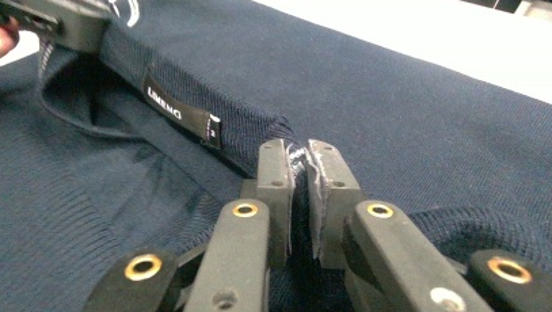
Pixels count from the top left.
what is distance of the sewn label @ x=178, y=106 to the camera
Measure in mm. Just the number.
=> 161
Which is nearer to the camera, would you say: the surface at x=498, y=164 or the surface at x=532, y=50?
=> surface at x=498, y=164
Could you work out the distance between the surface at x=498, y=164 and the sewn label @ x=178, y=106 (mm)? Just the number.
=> 194
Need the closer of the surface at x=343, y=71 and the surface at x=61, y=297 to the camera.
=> surface at x=61, y=297
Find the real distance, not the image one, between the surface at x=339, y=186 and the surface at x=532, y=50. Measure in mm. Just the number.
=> 353
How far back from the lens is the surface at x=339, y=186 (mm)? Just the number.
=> 81
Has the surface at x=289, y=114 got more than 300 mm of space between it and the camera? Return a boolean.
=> False
